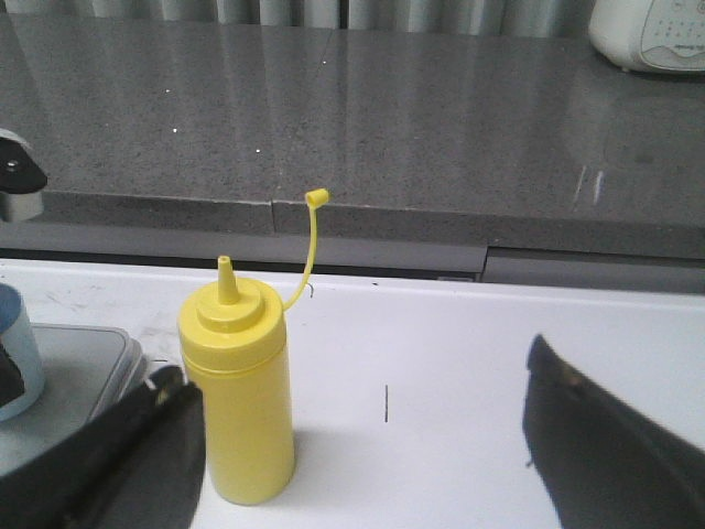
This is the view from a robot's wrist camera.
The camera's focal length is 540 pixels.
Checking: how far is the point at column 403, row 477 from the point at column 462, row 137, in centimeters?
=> It's about 41.7 cm.
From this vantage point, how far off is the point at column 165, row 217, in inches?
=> Close to 21.9 in.
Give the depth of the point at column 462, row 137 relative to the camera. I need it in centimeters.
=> The point at column 462, row 137 sits about 66.9 cm away.
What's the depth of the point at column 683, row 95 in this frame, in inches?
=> I'd say 31.6 in.
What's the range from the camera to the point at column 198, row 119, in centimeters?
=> 68.9 cm or so.
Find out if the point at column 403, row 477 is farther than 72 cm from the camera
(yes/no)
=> no
